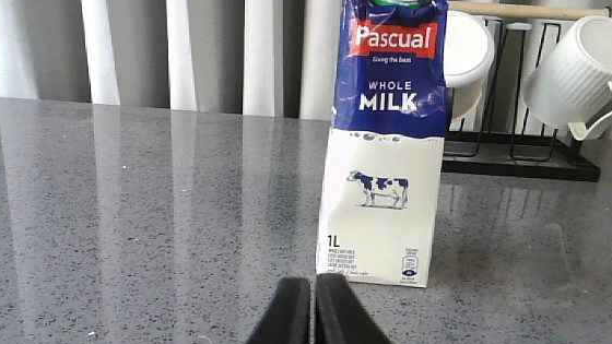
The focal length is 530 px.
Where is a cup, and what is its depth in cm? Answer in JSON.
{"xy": [469, 45], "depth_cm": 52.8}
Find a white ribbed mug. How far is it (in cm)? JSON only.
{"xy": [586, 72], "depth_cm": 52.4}
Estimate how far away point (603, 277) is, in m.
0.396
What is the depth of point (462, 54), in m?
0.526
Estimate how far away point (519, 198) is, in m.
0.536
